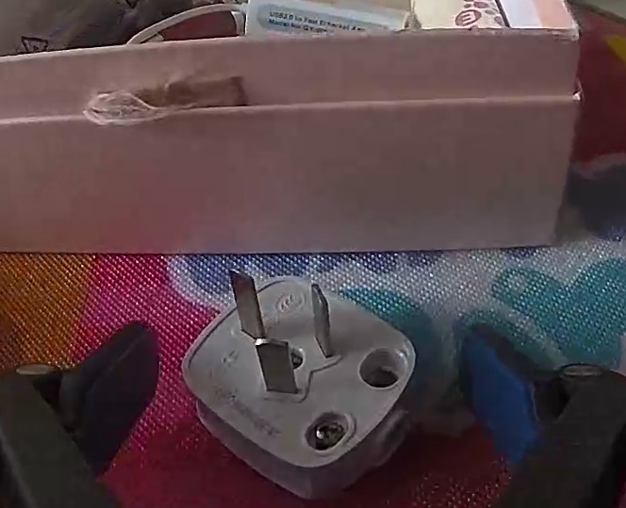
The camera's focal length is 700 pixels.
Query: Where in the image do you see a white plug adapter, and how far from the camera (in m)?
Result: [303, 396], 0.126 meters
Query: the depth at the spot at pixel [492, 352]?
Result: around 0.116 meters
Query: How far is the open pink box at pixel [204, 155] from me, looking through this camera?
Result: around 0.172 meters
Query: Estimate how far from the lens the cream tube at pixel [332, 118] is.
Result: not in this picture
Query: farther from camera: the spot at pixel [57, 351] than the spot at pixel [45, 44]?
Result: no
